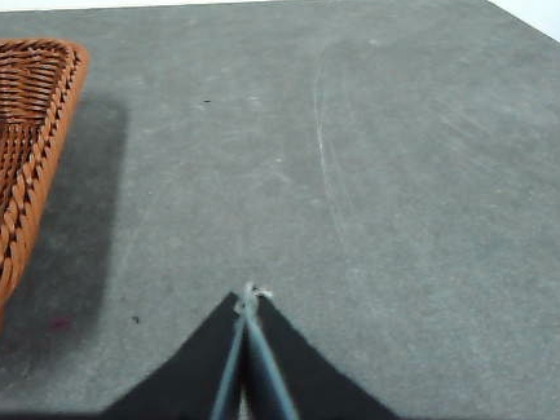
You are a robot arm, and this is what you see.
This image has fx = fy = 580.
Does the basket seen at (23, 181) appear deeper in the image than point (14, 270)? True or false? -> true
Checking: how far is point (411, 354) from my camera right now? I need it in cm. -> Depth: 27.6 cm.
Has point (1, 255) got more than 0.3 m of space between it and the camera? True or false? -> false
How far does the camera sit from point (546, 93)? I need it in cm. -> Roughly 51.0 cm from the viewpoint.
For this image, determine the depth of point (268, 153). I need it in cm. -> Estimated at 41.9 cm.
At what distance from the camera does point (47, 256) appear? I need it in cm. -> That's 32.1 cm.
